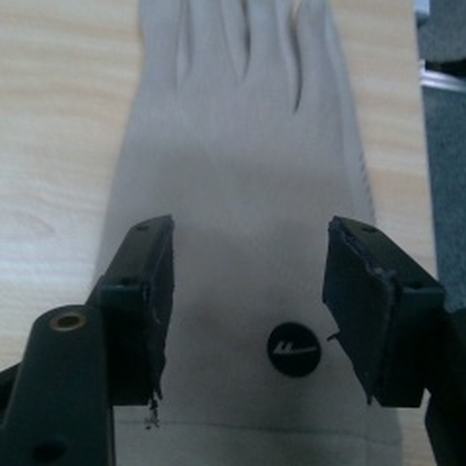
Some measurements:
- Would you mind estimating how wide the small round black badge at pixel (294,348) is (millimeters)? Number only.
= 15
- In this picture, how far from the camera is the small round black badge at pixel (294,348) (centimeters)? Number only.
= 12.6
